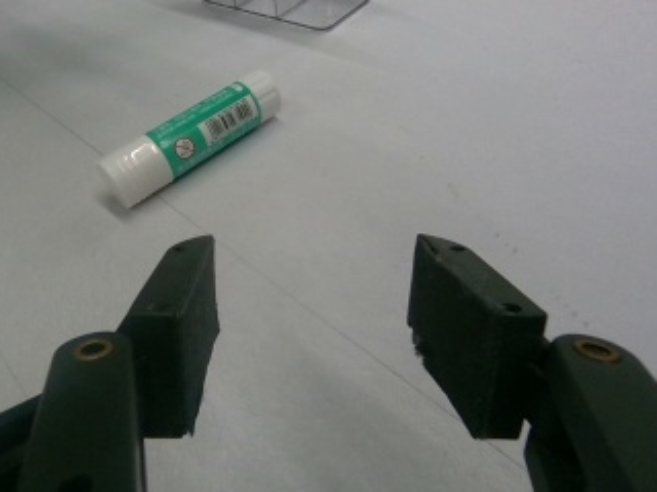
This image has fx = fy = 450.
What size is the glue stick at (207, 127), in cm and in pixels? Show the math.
Real span ≈ 9.4 cm
Edge pixels: (111, 185), (273, 88)
Apparent span = √((273 - 111)² + (185 - 88)²) = 189 px
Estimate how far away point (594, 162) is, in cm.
19.3
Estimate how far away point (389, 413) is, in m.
0.139
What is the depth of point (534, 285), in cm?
16.0
